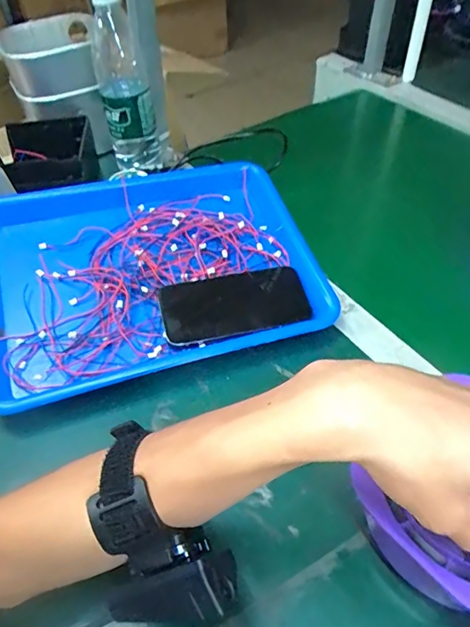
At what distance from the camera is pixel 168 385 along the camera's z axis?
0.42 meters

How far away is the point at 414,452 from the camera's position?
20.1 centimetres

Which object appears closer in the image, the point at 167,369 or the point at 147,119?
the point at 167,369

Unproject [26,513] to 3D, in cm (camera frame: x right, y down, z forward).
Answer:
(-11.6, 11.2, 25.7)

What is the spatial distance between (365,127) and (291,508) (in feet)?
2.56

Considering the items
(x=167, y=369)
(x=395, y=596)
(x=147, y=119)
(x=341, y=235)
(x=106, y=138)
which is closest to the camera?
(x=395, y=596)

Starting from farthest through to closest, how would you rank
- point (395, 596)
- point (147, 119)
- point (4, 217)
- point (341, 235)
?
point (341, 235), point (147, 119), point (4, 217), point (395, 596)

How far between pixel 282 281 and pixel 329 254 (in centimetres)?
64.5

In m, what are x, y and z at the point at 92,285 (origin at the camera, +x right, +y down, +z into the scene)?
(-0.144, -0.028, 0.473)

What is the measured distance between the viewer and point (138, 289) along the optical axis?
474mm

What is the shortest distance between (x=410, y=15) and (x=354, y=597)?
0.86 m

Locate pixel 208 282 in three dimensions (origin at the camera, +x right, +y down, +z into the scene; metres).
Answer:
(-0.026, -0.031, 0.475)

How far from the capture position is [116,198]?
0.54 metres

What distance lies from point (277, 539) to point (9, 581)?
175mm

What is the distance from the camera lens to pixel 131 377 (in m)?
0.41

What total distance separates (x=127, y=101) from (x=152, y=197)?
13.9 cm

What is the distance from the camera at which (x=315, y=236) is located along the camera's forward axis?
108.0 cm

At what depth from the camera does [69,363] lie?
0.43 meters

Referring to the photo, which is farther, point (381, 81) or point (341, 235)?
point (341, 235)

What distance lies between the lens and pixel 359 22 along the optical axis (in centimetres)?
87.0

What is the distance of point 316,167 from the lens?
0.98 metres

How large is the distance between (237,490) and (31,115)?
0.61 meters

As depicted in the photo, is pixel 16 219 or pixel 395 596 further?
pixel 16 219
